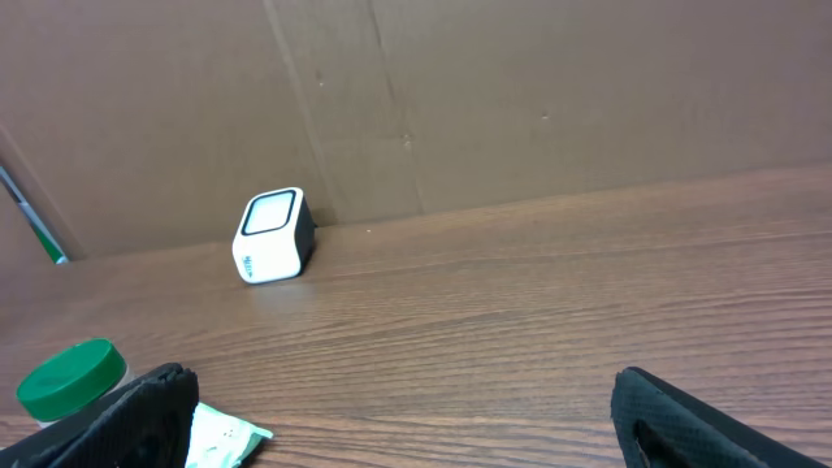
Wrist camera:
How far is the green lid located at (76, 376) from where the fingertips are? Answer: 34.9 centimeters
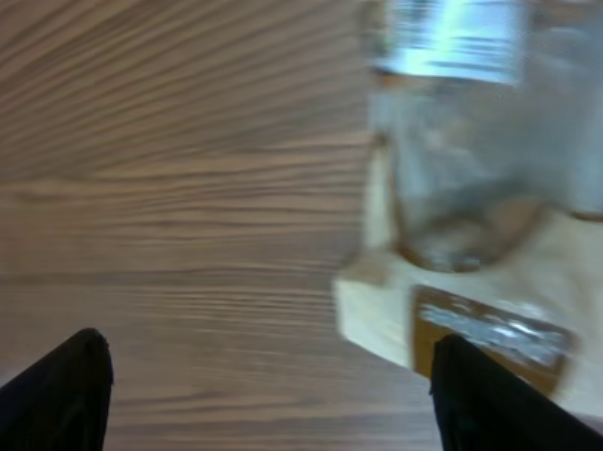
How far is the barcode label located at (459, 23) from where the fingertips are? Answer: 14.9 centimeters
